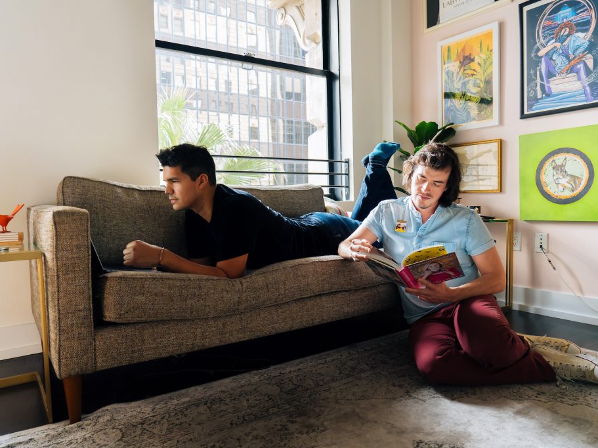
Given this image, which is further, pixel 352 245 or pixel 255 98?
pixel 255 98

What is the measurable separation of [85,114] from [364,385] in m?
1.85

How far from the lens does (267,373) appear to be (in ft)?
5.55

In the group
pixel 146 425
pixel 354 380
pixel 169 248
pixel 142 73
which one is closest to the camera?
pixel 146 425

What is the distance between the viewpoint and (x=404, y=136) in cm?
358

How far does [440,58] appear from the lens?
3333 mm

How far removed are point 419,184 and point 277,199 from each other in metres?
0.95

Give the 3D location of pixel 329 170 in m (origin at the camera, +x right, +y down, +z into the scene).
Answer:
(0.24, -0.42, 3.55)

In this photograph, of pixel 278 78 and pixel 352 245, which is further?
pixel 278 78

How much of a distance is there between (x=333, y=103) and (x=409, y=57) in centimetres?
72

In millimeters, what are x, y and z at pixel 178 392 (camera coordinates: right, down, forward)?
(-412, 579, 1556)

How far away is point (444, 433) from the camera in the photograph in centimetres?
125

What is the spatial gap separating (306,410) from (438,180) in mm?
957

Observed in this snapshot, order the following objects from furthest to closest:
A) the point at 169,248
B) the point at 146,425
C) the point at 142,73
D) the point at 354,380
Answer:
the point at 142,73, the point at 169,248, the point at 354,380, the point at 146,425

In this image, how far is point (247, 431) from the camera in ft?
4.20

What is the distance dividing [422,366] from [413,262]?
369mm

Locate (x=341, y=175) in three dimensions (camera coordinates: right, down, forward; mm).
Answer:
(331, -382, 3561)

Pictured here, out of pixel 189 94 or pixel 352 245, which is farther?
pixel 189 94

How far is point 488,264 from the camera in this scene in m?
1.70

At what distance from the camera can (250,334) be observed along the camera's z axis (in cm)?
170

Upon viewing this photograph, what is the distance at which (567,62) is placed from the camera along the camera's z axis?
2603 millimetres

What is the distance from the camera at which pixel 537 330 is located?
237 centimetres

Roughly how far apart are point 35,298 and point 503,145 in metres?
2.80
